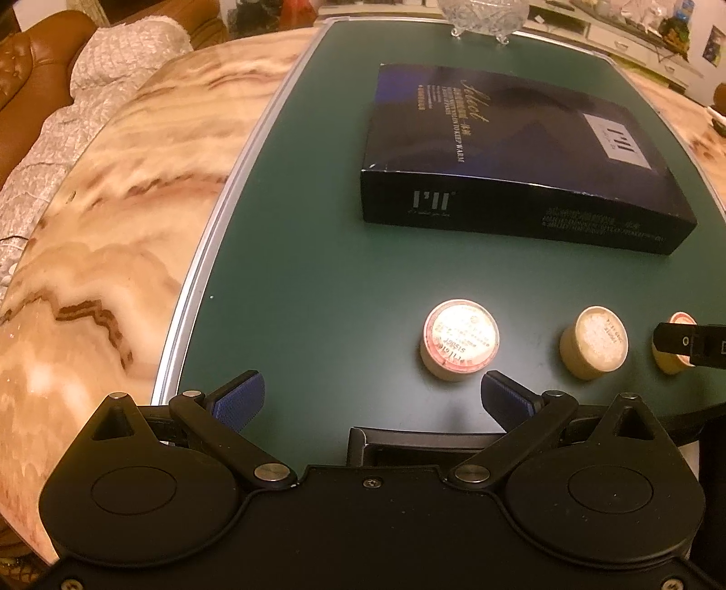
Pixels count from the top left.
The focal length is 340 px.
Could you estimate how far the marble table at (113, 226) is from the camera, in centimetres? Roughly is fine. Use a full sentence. The distance from the camera to the marble table at (113, 226) is 27 centimetres.
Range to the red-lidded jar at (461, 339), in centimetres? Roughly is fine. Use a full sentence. From where the picture was taken, the red-lidded jar at (461, 339) is about 17 centimetres away.
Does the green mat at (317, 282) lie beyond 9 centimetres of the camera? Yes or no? yes
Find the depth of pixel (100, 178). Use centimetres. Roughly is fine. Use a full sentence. In camera coordinates, pixel (100, 178) has a depth of 31 centimetres.
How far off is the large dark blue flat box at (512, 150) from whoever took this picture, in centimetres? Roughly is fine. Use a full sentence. The estimated depth of the large dark blue flat box at (512, 150) from the camera is 20 centimetres.
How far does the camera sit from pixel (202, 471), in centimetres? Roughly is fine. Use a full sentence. Measured from the camera, pixel (202, 471) is 5 centimetres away.
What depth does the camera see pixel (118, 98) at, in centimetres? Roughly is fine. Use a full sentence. The range from the camera to pixel (118, 98) is 65 centimetres.
